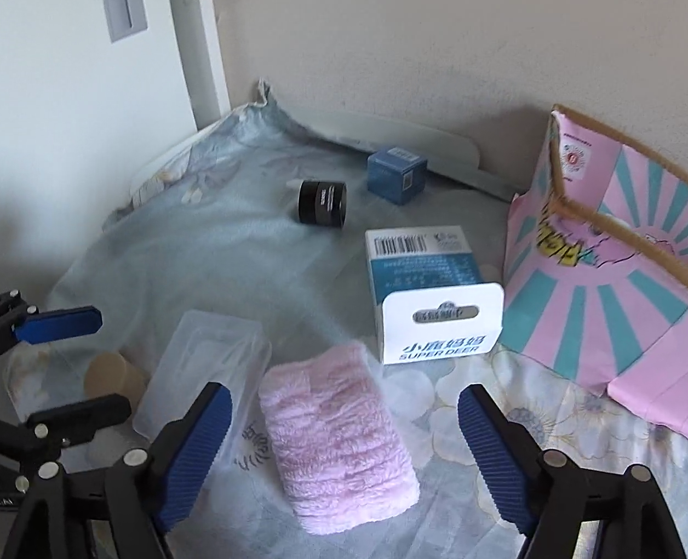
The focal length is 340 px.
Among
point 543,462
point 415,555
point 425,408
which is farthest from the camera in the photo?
point 425,408

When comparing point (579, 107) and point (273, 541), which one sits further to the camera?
point (579, 107)

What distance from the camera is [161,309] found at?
0.21 metres

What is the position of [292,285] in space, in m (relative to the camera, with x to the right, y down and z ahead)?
(-0.035, 0.004, 0.229)

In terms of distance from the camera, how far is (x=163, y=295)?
21.4 centimetres

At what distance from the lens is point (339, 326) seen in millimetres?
206

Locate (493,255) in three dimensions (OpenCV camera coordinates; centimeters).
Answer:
(11.1, -1.8, 23.3)

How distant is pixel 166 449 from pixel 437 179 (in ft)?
0.98

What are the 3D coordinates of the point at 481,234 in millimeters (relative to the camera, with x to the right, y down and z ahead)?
(109, -37, 251)

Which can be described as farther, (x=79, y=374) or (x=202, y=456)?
(x=79, y=374)

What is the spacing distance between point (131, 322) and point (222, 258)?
84 mm

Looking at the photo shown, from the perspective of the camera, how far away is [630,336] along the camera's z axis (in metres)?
0.12

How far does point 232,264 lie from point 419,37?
270mm

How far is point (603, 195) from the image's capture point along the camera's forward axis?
0.646ft

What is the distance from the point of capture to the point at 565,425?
149 mm

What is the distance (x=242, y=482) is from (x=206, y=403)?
84 mm

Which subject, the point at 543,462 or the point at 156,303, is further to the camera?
the point at 156,303

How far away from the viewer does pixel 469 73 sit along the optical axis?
0.26 metres

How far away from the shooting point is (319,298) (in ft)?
0.73

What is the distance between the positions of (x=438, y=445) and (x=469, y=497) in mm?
34

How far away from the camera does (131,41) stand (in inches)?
9.99

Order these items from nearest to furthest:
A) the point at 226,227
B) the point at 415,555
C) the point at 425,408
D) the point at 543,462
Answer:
the point at 543,462
the point at 415,555
the point at 425,408
the point at 226,227

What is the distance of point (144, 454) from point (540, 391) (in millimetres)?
190
